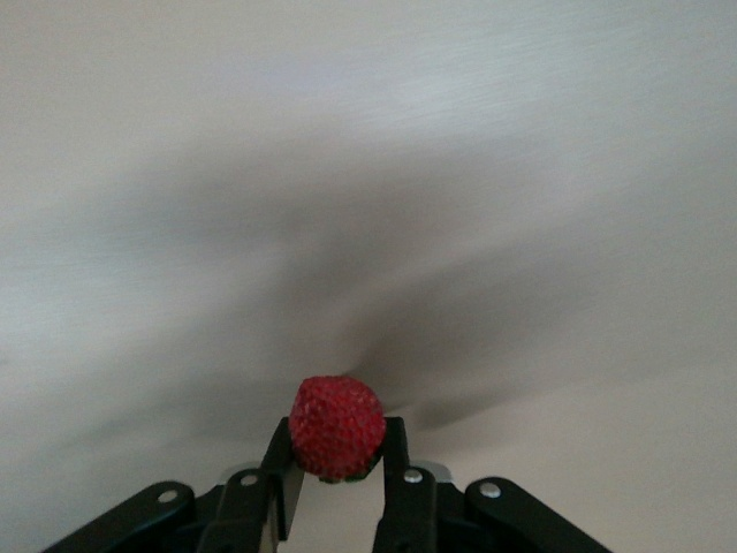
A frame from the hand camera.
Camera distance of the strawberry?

5.4 inches

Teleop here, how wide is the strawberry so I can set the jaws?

1.2 inches

